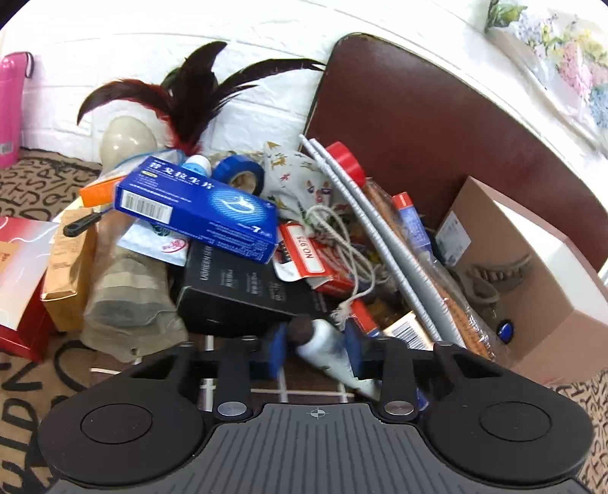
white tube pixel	(327,348)
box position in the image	(532,288)
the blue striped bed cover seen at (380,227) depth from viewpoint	Can't see any blue striped bed cover
